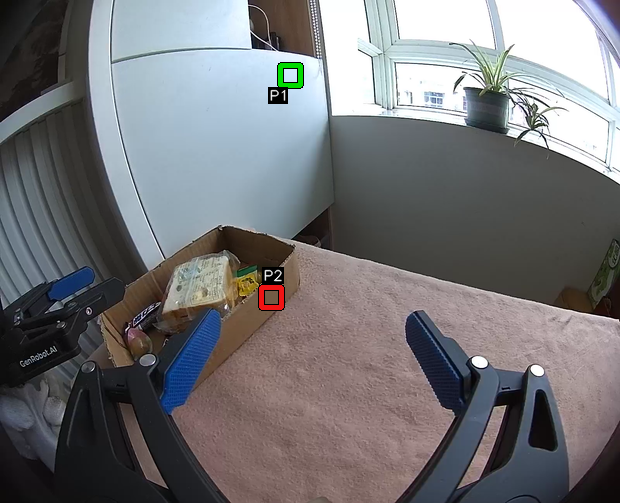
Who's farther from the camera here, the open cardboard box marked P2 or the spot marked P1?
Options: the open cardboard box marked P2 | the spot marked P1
the spot marked P1

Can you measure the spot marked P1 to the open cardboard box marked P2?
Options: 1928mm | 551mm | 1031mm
551mm

